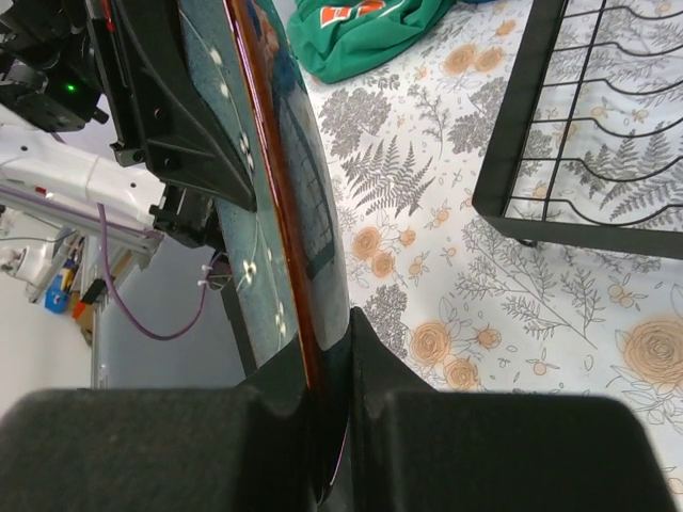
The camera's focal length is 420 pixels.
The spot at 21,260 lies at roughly 1291 millimetres from the camera.
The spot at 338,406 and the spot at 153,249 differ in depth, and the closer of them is the spot at 338,406.
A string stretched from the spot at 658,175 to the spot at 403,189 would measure 233 millimetres.
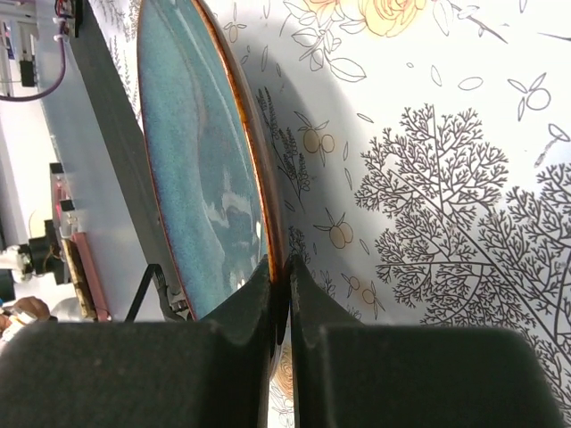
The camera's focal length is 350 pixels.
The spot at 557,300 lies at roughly 101 millimetres from the camera.
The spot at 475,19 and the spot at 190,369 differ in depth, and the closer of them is the spot at 190,369.
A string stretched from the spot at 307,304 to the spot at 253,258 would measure 102 millimetres.
